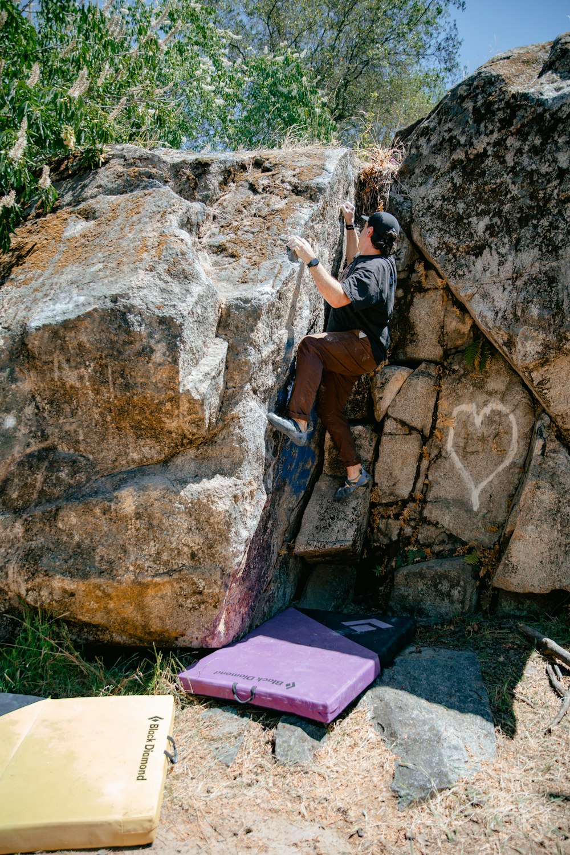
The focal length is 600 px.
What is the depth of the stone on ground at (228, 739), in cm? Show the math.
Opposite edges: (227, 706), (227, 766)
Actual size ≈ 32.0 cm
Size in the image = 766 - 706 = 60 px
Distance from the camera = focal length * actual size / size in the image = 600 * 32.0 / 60 = 320.0 cm
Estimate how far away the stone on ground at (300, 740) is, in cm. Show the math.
Opposite edges: (273, 736), (326, 736)
Actual size ≈ 27.2 cm
Size in the image = 326 - 273 = 53 px
Distance from the camera = focal length * actual size / size in the image = 600 * 27.2 / 53 = 307.9 cm
